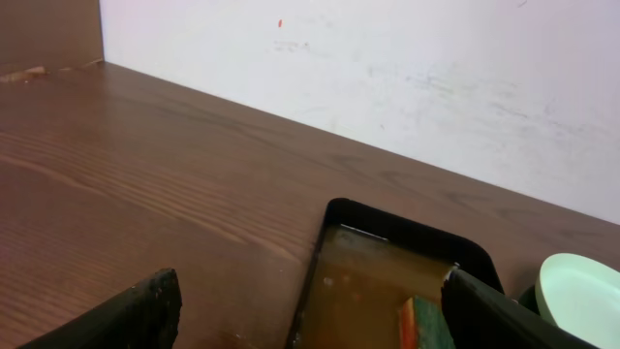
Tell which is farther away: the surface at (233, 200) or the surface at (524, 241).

the surface at (524, 241)

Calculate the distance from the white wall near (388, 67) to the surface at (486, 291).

around 0.495 m

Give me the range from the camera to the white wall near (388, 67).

around 0.520 m

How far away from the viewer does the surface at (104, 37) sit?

around 0.588 m

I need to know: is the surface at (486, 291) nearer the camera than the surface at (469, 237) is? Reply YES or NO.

YES

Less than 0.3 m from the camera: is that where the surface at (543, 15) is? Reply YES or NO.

NO

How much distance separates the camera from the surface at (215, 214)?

around 0.340 m

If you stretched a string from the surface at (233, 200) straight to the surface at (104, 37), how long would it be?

around 0.472 m

